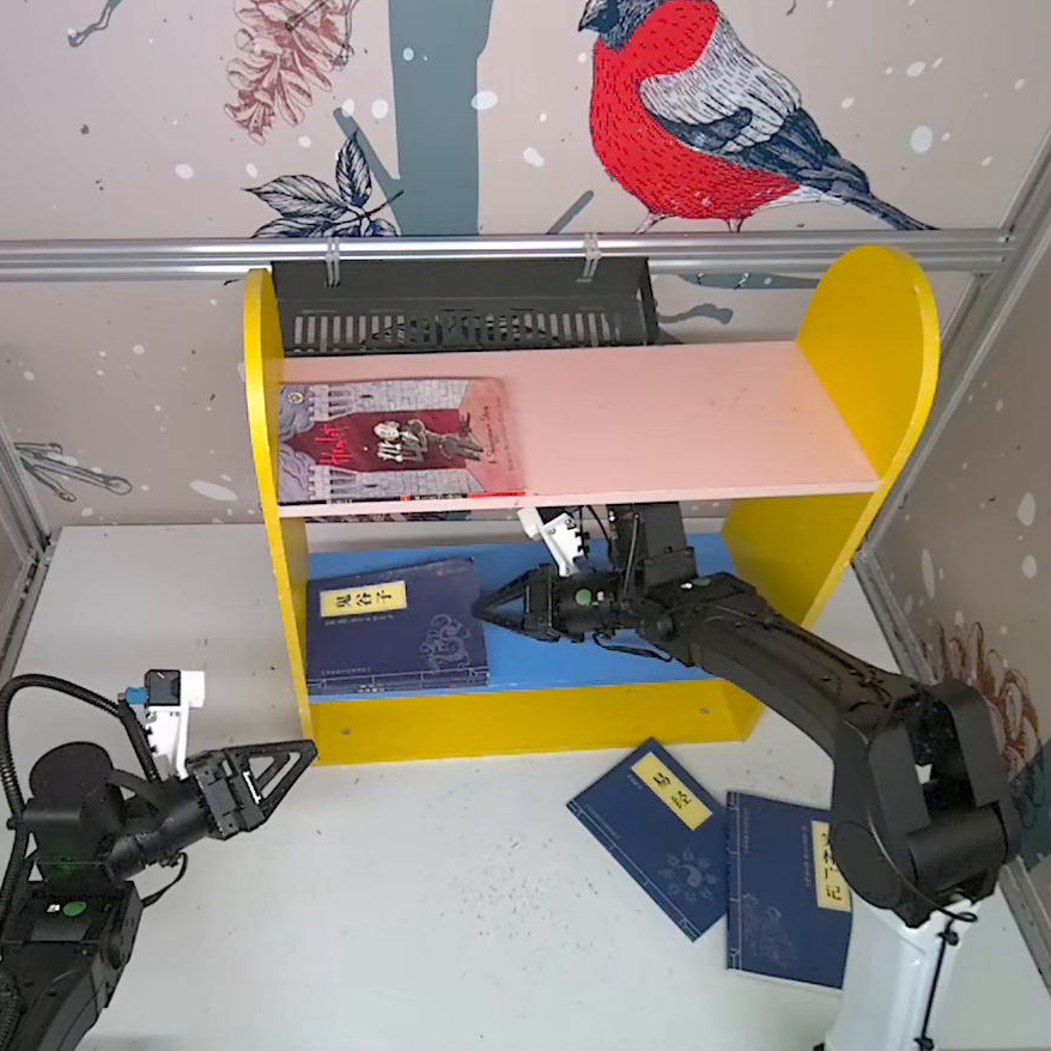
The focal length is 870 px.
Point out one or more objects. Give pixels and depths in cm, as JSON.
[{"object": "red illustrated book", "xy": [419, 436], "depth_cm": 72.4}, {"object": "black perforated tray", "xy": [551, 304], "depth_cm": 95.7}, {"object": "aluminium top crossbar", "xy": [893, 251], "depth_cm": 67.8}, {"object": "yellow shelf with coloured boards", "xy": [782, 459], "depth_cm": 72.1}]
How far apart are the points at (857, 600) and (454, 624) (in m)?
0.604
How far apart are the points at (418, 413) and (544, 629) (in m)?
0.232
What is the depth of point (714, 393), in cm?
77.8
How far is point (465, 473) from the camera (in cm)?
70.0
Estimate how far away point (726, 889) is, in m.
0.883
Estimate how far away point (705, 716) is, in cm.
102.4
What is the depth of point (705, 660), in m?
0.698
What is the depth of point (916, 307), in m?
0.644
